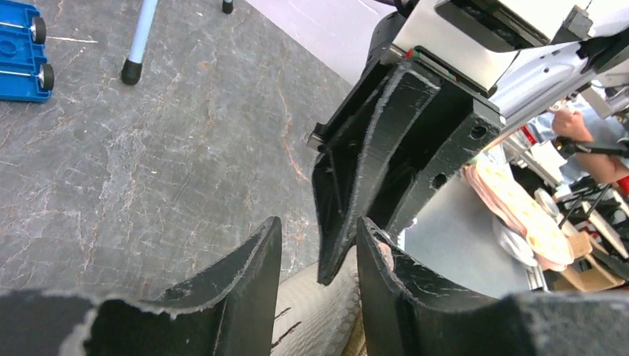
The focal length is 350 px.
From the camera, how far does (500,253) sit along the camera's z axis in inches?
29.61

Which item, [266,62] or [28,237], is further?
[266,62]

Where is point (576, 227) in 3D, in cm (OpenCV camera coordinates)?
(216.6, 41.4, 282.5)

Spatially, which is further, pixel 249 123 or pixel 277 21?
pixel 277 21

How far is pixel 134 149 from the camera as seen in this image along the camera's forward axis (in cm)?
37.4

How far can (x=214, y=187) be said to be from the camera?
408 millimetres

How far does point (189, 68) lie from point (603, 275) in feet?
11.136

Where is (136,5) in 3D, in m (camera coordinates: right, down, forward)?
(-0.251, -0.243, 0.498)

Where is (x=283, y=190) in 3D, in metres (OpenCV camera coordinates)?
(-0.042, 0.017, 0.471)

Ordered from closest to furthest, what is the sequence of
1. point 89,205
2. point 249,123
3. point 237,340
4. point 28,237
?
point 237,340 < point 28,237 < point 89,205 < point 249,123

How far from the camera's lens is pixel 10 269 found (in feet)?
0.856

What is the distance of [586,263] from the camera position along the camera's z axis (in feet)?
9.191

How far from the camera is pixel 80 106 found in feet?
1.196

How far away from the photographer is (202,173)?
16.11 inches

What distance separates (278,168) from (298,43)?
37.5 cm

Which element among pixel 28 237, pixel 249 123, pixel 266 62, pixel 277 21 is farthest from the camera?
pixel 277 21

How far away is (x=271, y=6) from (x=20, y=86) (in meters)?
0.514

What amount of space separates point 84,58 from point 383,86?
14.72 inches

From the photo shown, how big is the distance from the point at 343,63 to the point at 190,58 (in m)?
0.374

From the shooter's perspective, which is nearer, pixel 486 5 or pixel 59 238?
pixel 486 5

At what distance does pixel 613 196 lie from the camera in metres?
2.622

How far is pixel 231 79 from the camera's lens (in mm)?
534

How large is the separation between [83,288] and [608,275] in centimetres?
346.1
